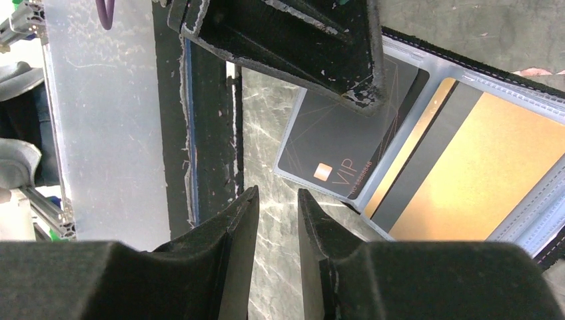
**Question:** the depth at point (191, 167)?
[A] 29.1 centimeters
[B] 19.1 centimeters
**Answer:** [A] 29.1 centimeters

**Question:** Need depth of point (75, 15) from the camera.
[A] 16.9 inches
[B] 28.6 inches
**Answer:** [A] 16.9 inches

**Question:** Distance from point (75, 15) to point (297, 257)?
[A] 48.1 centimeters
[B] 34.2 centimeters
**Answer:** [A] 48.1 centimeters

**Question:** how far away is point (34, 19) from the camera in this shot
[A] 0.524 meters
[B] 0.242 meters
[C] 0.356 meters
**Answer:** [A] 0.524 meters

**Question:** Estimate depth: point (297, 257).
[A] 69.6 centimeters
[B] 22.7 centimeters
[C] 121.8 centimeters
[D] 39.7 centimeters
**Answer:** [B] 22.7 centimeters

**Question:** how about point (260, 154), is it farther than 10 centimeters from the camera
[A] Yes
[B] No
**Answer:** [A] Yes

